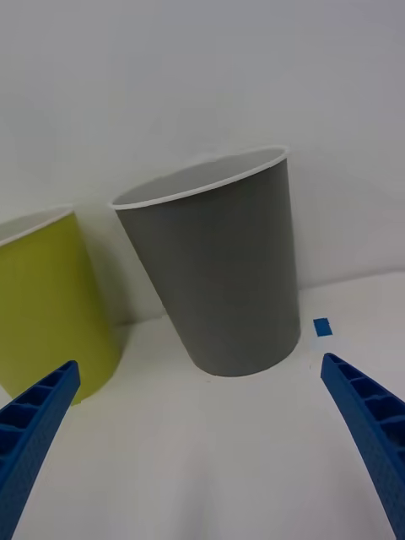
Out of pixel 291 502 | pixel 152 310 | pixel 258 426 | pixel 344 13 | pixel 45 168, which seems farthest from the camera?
pixel 152 310

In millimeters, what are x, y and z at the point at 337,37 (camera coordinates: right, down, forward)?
(159, -273, 384)

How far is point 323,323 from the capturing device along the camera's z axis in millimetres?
441

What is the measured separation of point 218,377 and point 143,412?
0.098 meters

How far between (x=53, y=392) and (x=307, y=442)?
10.06 inches

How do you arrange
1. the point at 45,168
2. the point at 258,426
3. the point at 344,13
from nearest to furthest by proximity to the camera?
the point at 258,426 → the point at 344,13 → the point at 45,168

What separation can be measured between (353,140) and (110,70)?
1.064ft

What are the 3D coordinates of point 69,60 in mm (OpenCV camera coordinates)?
(-165, -264, 411)

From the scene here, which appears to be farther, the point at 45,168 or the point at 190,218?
the point at 45,168

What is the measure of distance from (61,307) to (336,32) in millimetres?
455

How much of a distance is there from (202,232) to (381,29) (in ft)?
1.075

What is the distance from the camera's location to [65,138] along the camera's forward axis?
1.491ft

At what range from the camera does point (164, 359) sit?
0.466 meters

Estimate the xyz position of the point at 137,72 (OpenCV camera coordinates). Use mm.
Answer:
(-79, -249, 411)

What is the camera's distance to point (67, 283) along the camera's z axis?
0.392 m

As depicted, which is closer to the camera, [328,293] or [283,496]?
[283,496]

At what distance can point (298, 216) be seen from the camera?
0.483 metres

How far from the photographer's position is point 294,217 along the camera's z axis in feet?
1.587

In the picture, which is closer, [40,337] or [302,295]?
[40,337]

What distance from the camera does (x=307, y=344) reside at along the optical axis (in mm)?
414

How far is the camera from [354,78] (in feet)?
1.315

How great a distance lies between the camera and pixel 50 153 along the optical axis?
46.5 centimetres

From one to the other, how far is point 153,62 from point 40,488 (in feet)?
1.621
